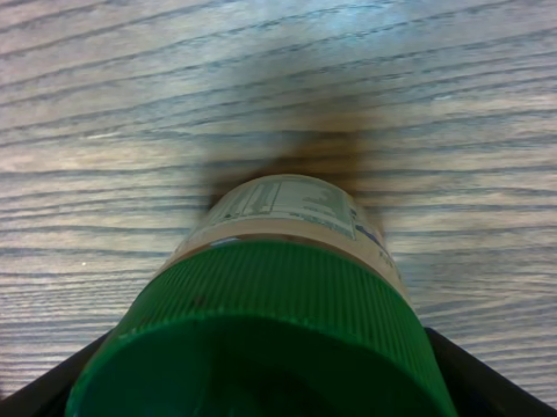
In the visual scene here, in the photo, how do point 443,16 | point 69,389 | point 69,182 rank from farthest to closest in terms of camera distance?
1. point 69,182
2. point 443,16
3. point 69,389

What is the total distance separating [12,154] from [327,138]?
0.113m

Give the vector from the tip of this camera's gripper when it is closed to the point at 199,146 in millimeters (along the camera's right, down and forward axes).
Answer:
(-27, -56, 33)

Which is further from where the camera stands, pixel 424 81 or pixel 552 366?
pixel 552 366

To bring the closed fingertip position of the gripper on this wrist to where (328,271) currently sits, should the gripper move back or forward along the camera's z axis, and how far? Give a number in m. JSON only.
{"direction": "back", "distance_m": 0.024}

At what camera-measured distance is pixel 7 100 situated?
12.9 cm

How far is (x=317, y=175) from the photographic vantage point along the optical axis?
0.128m

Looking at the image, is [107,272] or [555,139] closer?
[555,139]

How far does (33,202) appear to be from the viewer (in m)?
0.140

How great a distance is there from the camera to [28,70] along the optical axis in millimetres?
125

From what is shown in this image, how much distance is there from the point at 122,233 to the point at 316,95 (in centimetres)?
8.6

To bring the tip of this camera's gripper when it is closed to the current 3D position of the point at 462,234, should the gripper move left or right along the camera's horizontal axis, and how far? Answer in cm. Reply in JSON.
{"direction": "right", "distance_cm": 6.3}

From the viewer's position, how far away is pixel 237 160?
0.421ft

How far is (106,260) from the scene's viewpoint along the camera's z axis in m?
0.145

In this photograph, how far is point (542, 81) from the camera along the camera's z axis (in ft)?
0.370

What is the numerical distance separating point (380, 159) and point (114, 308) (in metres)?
0.118

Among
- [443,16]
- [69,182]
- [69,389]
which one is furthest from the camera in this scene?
[69,182]

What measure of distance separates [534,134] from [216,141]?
0.102 meters

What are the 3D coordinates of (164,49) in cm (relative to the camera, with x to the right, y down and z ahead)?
(-3.7, -5.1, 12.0)

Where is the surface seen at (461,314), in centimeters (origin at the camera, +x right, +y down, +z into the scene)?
(6.7, 3.9, 13.8)

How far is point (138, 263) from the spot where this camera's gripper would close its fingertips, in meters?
0.074

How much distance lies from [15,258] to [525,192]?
0.189 m

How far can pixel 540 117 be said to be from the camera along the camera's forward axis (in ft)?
0.380

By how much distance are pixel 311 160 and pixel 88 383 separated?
0.088 meters

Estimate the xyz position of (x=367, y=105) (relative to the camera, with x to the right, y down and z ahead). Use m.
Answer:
(0.028, -0.033, 0.119)

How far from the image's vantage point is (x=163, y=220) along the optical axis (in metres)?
0.138

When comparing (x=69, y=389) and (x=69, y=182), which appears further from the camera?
(x=69, y=182)
